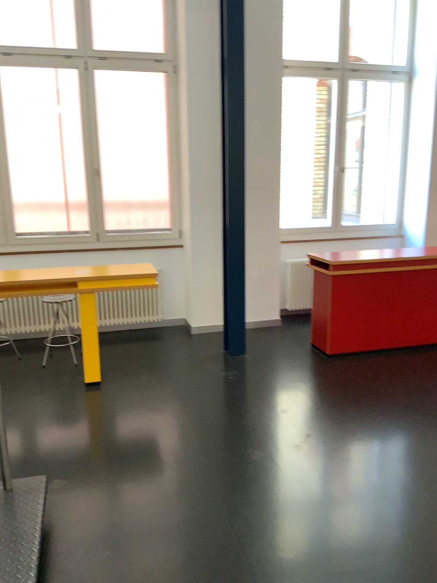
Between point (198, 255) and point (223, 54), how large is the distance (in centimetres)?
188

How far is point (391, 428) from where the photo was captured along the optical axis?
3.11 m

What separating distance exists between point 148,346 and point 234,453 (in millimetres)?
2051

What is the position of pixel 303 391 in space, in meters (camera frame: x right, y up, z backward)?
(0.64, -0.81, -3.67)

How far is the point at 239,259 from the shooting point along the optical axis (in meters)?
4.30

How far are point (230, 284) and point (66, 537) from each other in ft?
8.49

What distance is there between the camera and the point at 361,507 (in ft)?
7.77

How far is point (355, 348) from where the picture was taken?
14.7ft

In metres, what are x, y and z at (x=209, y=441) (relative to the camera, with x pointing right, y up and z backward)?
(-0.05, -0.96, -2.97)

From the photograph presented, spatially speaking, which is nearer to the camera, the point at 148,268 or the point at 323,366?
the point at 148,268

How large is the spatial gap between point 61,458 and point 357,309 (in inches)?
111

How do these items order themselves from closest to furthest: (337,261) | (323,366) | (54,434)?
(54,434), (323,366), (337,261)

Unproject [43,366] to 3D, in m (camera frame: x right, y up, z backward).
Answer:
(-1.50, -0.70, -4.17)

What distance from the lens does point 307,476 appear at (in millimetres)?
2631

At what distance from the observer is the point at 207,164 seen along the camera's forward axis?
484cm

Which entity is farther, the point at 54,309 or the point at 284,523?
the point at 54,309

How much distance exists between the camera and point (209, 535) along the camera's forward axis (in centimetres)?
220

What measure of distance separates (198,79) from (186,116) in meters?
0.36

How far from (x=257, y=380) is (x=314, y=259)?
137 cm

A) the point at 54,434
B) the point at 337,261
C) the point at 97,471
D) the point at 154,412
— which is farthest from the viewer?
the point at 337,261

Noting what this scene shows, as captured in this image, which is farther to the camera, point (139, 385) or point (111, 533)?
point (139, 385)

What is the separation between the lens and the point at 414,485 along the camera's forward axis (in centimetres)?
254

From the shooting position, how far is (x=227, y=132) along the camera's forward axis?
4.15 metres
